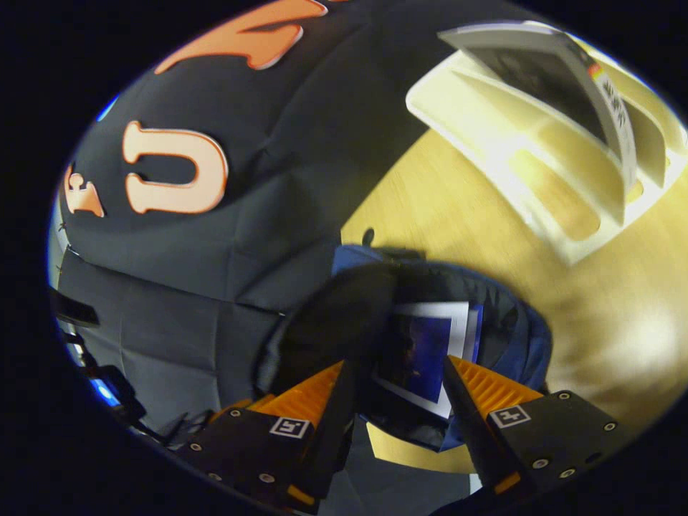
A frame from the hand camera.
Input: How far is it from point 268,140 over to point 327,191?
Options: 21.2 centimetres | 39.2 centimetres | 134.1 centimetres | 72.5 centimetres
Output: 21.2 centimetres
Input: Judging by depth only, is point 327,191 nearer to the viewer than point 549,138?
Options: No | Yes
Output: No
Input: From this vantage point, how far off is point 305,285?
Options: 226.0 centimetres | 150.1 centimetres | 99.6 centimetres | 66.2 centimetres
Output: 66.2 centimetres
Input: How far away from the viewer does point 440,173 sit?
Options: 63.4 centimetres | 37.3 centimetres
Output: 37.3 centimetres
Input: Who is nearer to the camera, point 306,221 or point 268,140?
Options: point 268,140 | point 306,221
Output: point 268,140
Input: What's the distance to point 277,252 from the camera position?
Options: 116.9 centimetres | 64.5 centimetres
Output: 64.5 centimetres
